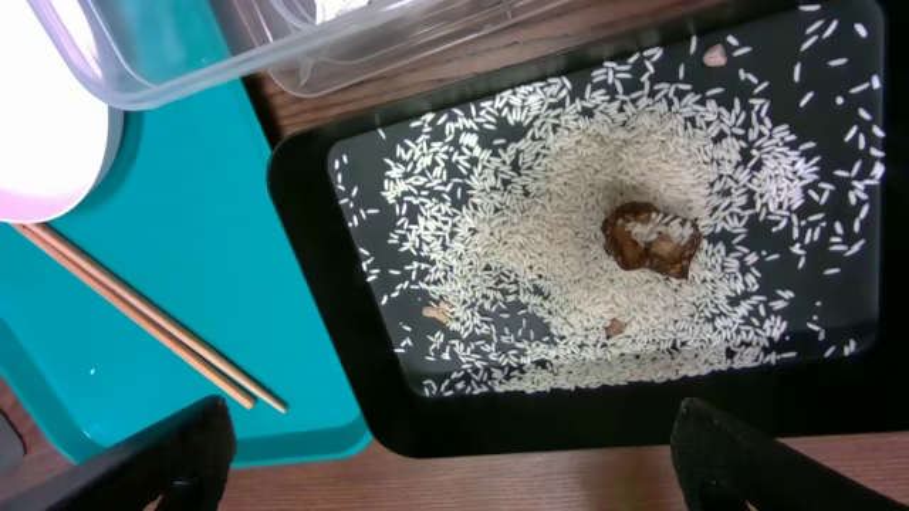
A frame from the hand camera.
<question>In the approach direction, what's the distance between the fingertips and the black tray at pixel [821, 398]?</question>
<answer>~0.102 metres</answer>
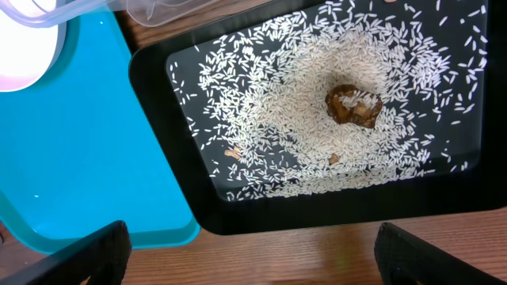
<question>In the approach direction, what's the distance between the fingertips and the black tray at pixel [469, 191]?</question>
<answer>~0.109 metres</answer>
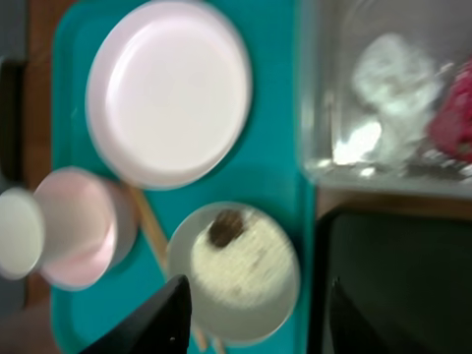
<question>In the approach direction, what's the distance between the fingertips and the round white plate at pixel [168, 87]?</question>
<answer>~0.271 metres</answer>
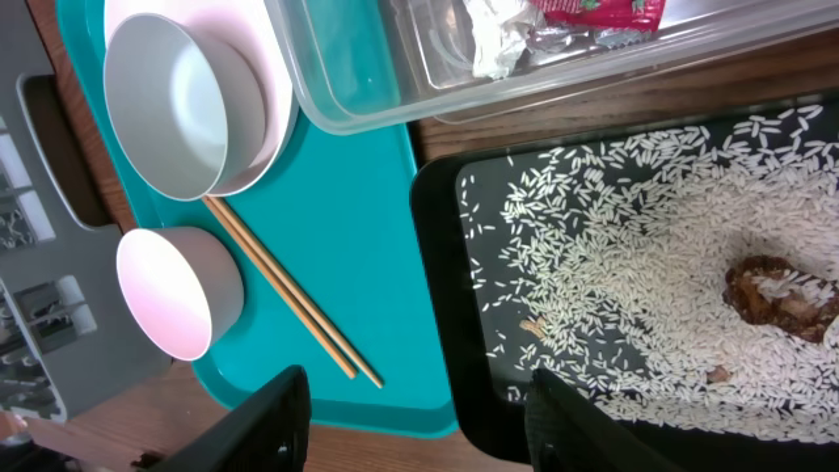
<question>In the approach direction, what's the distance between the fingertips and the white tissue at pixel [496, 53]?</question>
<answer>~0.148 metres</answer>
